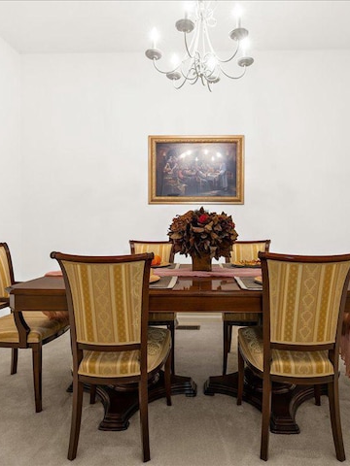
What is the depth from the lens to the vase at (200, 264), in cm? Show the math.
Opposite edges: (191, 263), (211, 263)
Real span across the line of sight ≈ 14.2 cm
Apparent span = 211 − 191 = 20 px
Focal length ≈ 320 px
Distance = focal length × real span ÷ apparent span = 320 × 14.2 ÷ 20 = 227.2 cm
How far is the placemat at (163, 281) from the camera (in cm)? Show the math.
Opposite edges: (149, 283), (177, 282)
Real span across the line of sight ≈ 15.9 cm
Apparent span = √((177 − 149)² + (283 − 282)²) = 28 px
Distance = focal length × real span ÷ apparent span = 320 × 15.9 ÷ 28 = 181.7 cm
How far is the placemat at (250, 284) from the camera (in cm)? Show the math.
Opposite edges: (235, 282), (262, 283)
Real span across the line of sight ≈ 15.0 cm
Apparent span = √((262 − 235)² + (283 − 282)²) = 27 px
Distance = focal length × real span ÷ apparent span = 320 × 15.0 ÷ 27 = 177.8 cm
